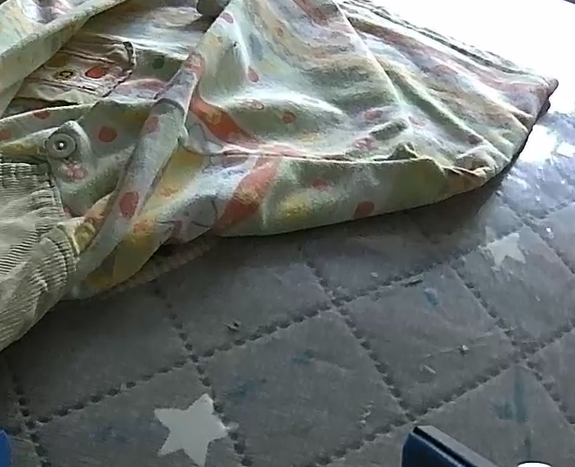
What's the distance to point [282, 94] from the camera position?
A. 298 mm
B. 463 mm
A

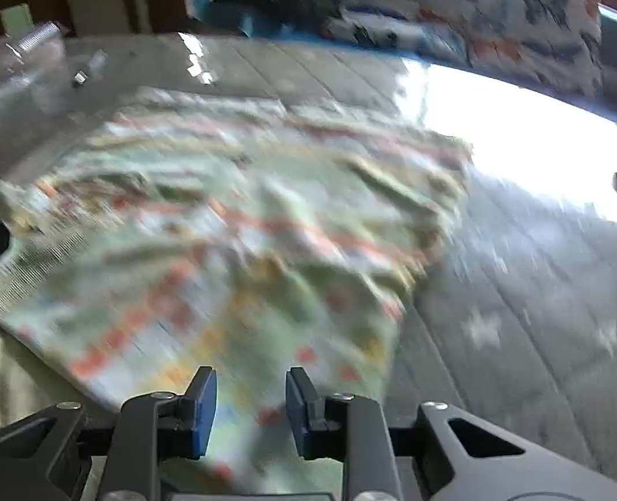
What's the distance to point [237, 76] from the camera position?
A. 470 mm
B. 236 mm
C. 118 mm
A

